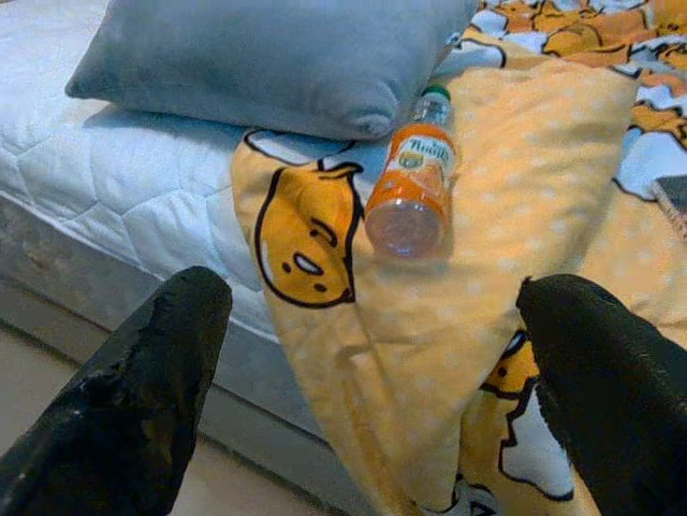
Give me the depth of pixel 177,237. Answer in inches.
I'd say 18.2 inches.
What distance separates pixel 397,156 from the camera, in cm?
Roughly 31.6 centimetres from the viewpoint.
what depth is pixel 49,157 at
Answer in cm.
53.7 centimetres.
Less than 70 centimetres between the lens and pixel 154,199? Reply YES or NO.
YES.
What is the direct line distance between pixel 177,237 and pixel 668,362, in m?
It comes to 0.455 metres.
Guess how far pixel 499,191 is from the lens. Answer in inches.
Somewhere near 12.9 inches.
